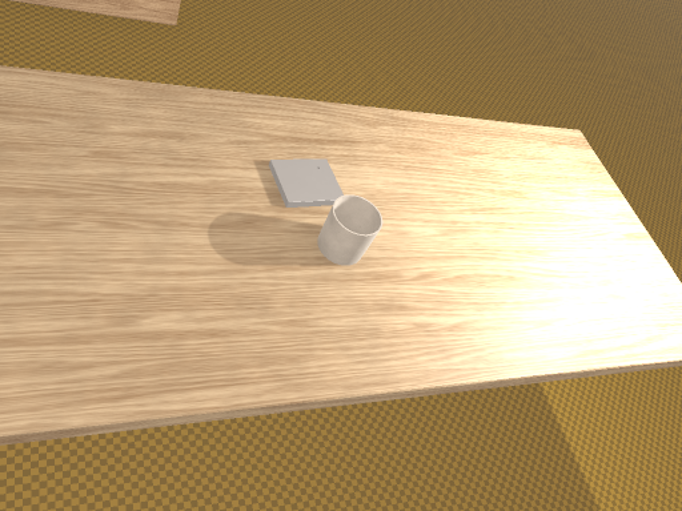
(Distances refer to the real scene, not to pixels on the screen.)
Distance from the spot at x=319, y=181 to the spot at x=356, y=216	10.9 centimetres
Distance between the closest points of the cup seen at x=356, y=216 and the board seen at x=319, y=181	4.8 centimetres
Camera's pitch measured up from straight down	44°
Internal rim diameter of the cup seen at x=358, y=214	7.9 centimetres
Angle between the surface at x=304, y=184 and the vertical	90°
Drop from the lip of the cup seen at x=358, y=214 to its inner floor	7.8 centimetres
